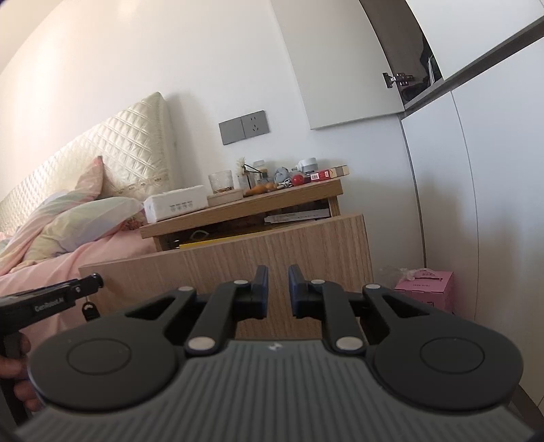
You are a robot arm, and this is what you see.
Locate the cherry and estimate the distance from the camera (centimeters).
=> I can't answer that: there isn't a cherry in the photo.
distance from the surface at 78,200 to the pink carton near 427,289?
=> 106.2 centimetres.
